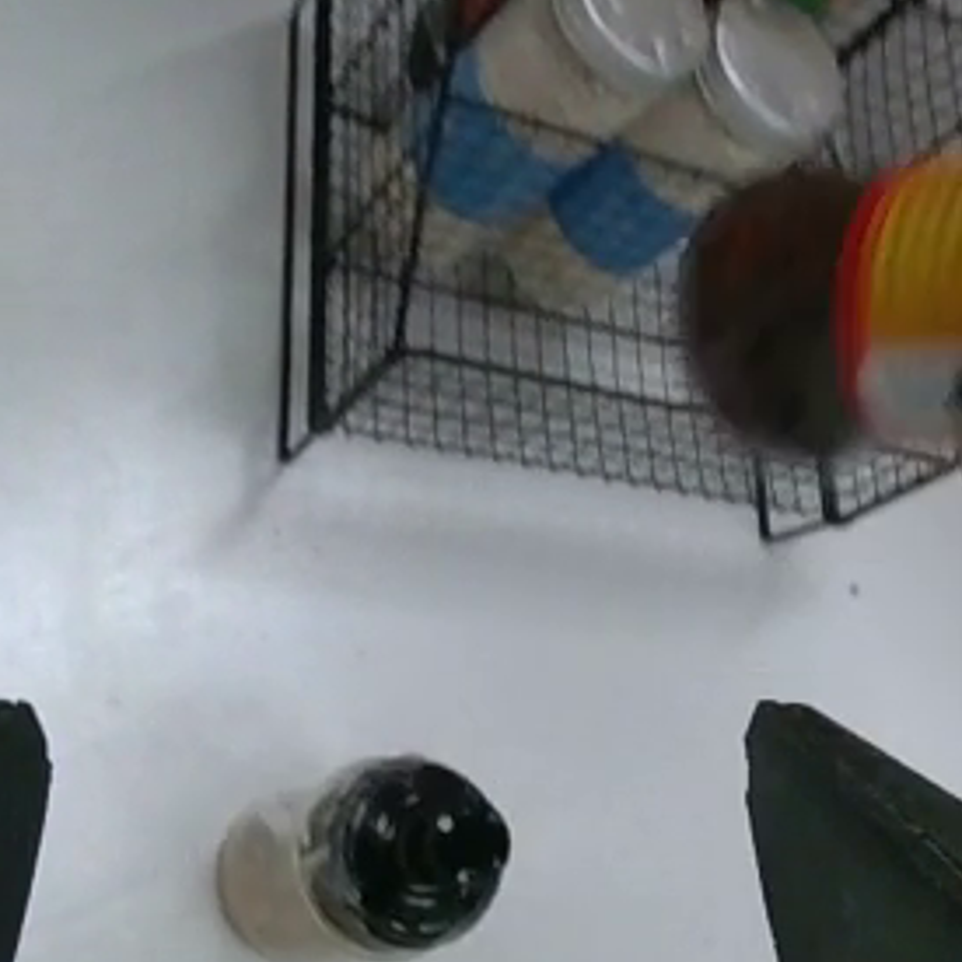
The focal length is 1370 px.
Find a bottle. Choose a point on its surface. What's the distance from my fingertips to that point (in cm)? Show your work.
Where the fingertips would meet: at (392, 728), depth ≈ 14.9 cm
Bottle: at (379, 865), depth ≈ 40.0 cm
Forward = object depth − fingertip depth = 40.0 − 14.9 = 25.1 cm
Right of the fingertips ≈ -1.4 cm
Down from the fingertips ≈ 6.7 cm
Distance = √(forward² + right² + down²) = √(25.1² + (-1.4)² + 6.7²) = 26.0 cm
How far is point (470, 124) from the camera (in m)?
0.475
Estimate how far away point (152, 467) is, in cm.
52.4
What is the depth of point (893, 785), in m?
0.114
